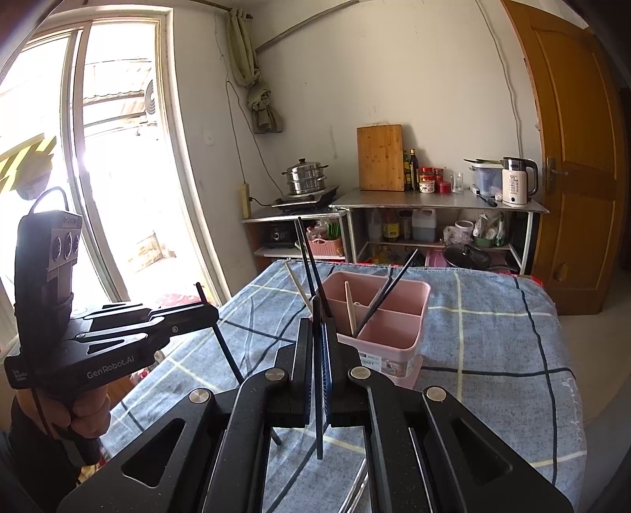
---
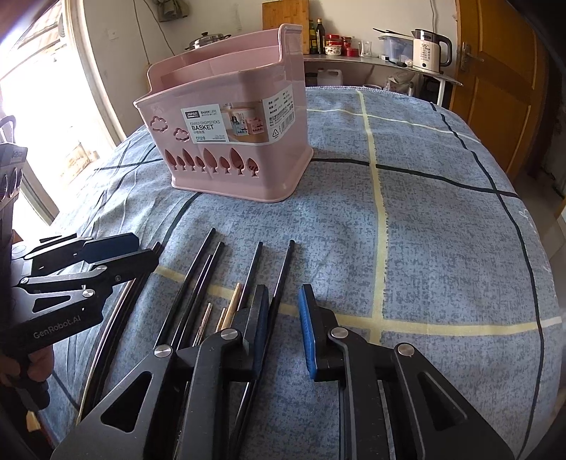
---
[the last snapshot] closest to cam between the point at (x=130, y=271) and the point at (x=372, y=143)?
point at (x=130, y=271)
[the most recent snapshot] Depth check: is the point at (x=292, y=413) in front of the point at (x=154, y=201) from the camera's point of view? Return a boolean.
true
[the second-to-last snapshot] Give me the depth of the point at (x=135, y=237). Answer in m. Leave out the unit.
3.09
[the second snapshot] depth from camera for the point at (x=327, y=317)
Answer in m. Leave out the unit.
0.09
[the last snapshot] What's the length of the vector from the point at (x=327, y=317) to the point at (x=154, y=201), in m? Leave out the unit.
0.21
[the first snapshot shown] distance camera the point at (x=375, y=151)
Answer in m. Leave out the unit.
1.41
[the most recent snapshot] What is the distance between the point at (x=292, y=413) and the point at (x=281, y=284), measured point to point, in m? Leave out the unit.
0.08
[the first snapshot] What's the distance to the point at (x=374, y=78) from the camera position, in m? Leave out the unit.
1.21
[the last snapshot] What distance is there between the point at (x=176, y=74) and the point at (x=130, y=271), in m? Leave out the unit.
0.19
